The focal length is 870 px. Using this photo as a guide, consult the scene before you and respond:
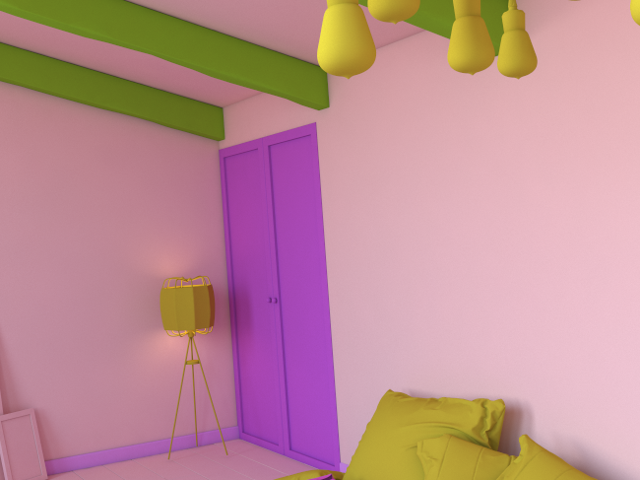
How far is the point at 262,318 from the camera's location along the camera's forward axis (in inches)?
288

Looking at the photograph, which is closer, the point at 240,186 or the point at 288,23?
the point at 288,23

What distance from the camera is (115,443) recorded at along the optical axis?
7210 mm

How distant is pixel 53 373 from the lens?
6.96 metres

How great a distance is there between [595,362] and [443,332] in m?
1.13

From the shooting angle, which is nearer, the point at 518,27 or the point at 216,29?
the point at 518,27

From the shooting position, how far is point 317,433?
21.8ft

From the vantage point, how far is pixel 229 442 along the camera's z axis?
768 cm

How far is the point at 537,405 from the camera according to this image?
4679 mm

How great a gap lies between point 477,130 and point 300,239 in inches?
83.8

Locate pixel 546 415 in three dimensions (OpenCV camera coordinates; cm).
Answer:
(117, 90, 462)

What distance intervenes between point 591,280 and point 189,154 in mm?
4237

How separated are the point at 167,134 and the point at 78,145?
0.81 meters

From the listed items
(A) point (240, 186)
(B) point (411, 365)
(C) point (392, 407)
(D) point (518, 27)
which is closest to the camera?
(D) point (518, 27)

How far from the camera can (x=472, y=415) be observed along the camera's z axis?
15.5 ft

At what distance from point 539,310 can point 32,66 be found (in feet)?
14.5

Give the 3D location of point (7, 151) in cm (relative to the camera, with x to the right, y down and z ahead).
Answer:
(-249, -70, 681)

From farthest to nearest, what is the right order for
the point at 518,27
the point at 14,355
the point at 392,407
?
1. the point at 14,355
2. the point at 392,407
3. the point at 518,27

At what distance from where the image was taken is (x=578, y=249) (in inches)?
172

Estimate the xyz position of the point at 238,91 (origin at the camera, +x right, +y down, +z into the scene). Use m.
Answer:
(-0.66, -1.22, 7.07)

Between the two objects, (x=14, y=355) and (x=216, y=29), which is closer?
(x=216, y=29)

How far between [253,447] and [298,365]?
1051 mm

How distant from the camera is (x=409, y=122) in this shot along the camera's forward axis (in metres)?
5.43
